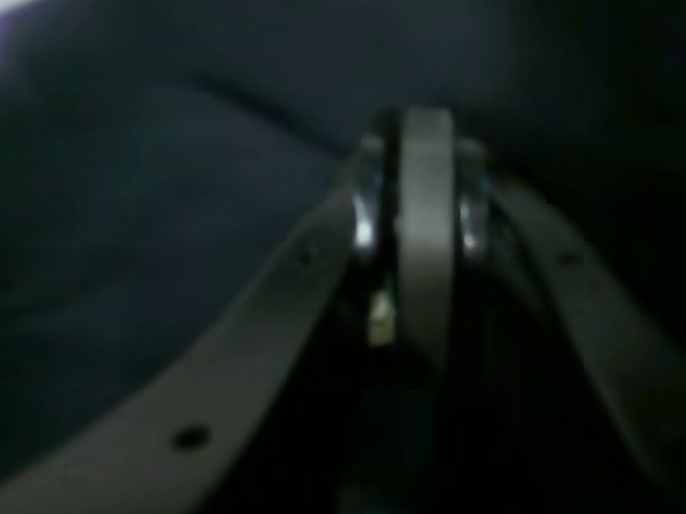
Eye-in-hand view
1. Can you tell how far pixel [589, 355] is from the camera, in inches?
2.6 in.
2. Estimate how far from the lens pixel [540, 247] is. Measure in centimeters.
8.2 cm.
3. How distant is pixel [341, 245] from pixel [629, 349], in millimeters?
40 mm.
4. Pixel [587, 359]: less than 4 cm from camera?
No.
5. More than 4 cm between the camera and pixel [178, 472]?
Yes.
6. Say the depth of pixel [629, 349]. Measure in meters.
0.065 m.
